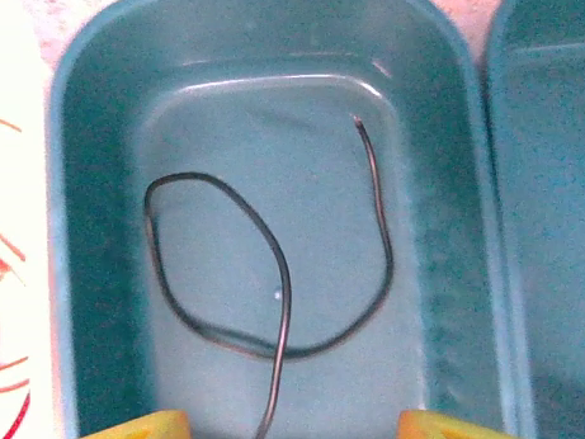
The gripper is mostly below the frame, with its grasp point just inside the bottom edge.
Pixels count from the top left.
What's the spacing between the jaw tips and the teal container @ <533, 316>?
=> The gap is 0.196 m.
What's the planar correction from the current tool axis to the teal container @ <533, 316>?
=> Go 0.121 m to the right and 0.066 m down.
